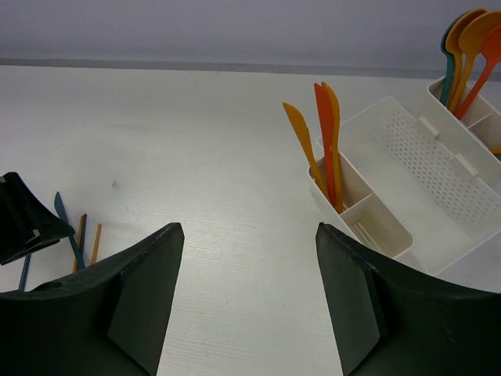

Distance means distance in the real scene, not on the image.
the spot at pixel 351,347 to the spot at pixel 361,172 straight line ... 15.6 in
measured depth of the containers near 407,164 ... 17.3 in
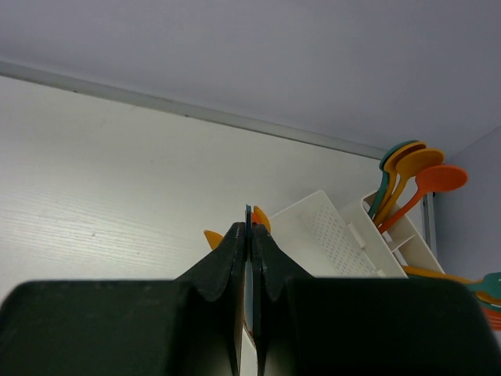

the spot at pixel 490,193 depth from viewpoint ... 17.5 in
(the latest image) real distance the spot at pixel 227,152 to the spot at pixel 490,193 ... 15.5 in
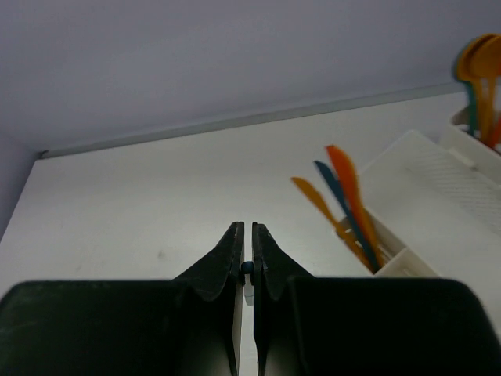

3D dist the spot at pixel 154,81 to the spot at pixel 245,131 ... 7.7 in
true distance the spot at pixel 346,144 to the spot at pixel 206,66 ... 10.7 in
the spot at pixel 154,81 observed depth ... 22.7 in
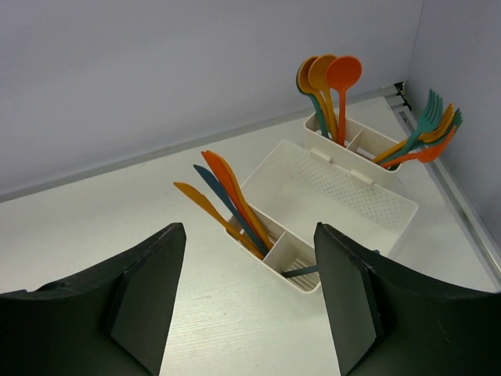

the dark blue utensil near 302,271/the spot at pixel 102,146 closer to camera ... The dark blue utensil near 302,271
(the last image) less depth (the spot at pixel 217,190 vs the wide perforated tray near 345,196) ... The spot at pixel 217,190
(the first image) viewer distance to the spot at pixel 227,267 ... 17.1 in
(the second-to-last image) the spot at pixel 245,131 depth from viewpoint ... 23.8 in
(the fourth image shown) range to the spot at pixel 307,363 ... 14.9 in
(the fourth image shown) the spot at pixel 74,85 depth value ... 20.3 in
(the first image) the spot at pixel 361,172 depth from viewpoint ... 18.2 in
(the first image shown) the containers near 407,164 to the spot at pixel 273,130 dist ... 8.3 in
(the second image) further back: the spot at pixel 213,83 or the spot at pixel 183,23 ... The spot at pixel 213,83
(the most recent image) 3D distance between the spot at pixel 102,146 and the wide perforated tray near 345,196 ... 19.2 in
